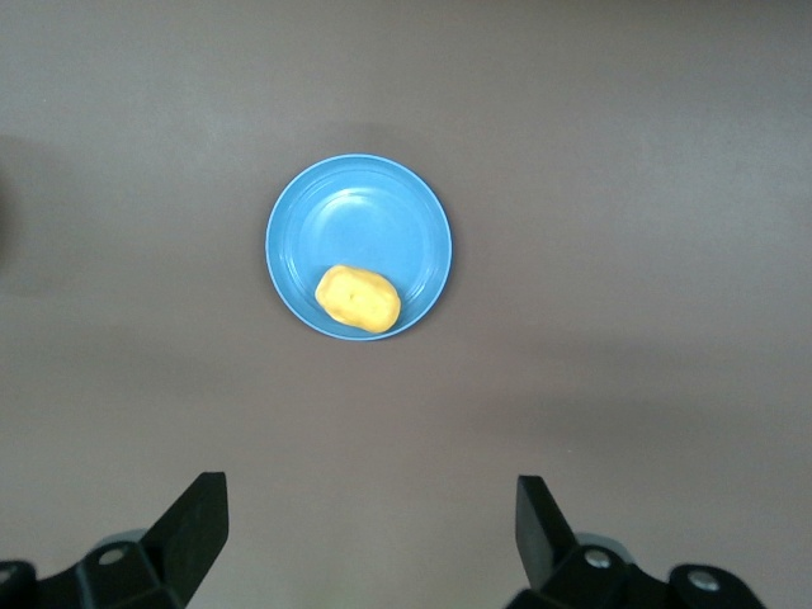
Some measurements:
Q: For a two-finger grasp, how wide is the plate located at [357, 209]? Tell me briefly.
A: Roughly 0.20 metres.
